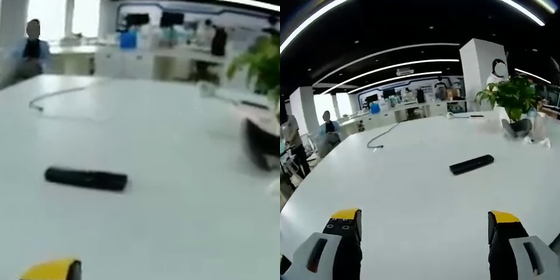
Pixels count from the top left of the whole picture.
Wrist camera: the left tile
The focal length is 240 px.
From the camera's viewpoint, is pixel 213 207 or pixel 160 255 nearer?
pixel 160 255

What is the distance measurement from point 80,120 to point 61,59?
112.00 inches

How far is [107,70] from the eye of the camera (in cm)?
277.8

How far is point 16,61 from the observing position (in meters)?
2.247

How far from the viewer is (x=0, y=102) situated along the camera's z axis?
859 millimetres

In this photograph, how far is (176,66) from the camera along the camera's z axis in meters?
3.521

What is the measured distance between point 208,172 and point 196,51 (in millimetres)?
2941

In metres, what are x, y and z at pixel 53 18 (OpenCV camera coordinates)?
(-2.002, -2.517, 4.522)

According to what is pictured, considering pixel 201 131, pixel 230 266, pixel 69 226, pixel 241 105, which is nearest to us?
pixel 230 266

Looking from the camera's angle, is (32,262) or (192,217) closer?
(32,262)

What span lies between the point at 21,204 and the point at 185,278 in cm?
26.5

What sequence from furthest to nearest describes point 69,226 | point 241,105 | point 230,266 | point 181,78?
point 181,78 → point 241,105 → point 69,226 → point 230,266

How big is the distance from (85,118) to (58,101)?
0.228 meters

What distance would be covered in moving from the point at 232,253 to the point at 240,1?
513.8 centimetres

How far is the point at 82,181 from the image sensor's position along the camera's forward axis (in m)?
0.386

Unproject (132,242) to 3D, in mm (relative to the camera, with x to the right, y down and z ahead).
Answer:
(-14, 125, 280)

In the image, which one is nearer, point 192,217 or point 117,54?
point 192,217

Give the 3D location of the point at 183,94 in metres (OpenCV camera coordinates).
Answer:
(0.164, -0.178, 0.927)

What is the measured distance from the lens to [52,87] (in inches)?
40.69

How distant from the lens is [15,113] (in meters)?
0.738

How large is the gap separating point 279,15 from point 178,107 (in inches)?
180.38

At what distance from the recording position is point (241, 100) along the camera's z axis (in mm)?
896

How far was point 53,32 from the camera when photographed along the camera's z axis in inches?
182.51
